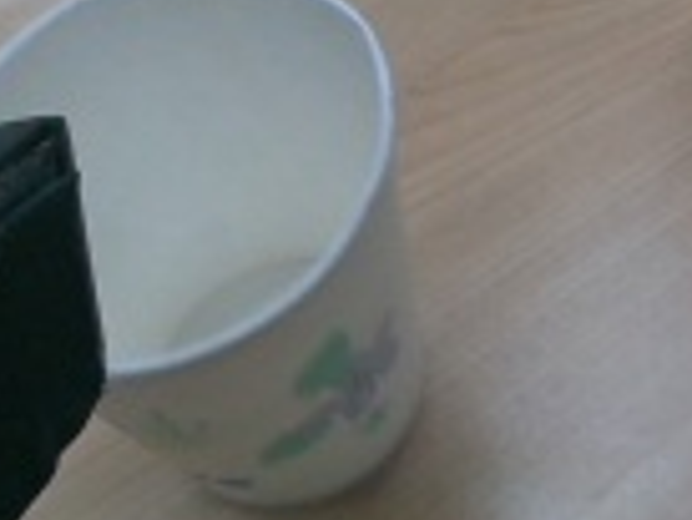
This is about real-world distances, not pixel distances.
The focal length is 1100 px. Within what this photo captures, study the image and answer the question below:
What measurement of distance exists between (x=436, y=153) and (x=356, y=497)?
0.269ft

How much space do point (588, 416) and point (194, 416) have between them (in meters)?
0.085

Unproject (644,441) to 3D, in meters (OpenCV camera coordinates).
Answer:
(0.058, 0.035, 0.209)

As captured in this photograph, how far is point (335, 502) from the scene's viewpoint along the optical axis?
0.218m

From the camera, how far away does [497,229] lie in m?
0.242

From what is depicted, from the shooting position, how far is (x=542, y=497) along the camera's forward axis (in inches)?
8.21

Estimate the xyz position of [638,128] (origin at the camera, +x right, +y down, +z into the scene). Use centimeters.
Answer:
(6.8, -3.0, 24.8)

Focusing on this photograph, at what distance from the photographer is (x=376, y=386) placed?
19.1cm

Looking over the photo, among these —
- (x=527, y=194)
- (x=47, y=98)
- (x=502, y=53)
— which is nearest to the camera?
(x=47, y=98)

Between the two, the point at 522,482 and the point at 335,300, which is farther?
the point at 522,482

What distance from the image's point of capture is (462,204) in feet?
0.812

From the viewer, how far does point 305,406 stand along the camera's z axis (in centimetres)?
17.6

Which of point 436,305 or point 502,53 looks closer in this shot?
point 436,305

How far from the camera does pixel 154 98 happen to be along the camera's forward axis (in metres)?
0.205

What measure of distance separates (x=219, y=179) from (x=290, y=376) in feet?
0.234

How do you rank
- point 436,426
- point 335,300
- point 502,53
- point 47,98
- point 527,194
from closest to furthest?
point 335,300 → point 47,98 → point 436,426 → point 527,194 → point 502,53

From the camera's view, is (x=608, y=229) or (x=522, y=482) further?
(x=608, y=229)

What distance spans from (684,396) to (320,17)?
102 millimetres

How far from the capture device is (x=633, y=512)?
0.664 feet

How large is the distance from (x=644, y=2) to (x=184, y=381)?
6.69 inches

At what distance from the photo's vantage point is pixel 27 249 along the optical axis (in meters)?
0.088

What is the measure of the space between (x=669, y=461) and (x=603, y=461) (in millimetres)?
13

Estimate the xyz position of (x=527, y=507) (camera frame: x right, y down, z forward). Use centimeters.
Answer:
(3.5, 4.7, 20.8)
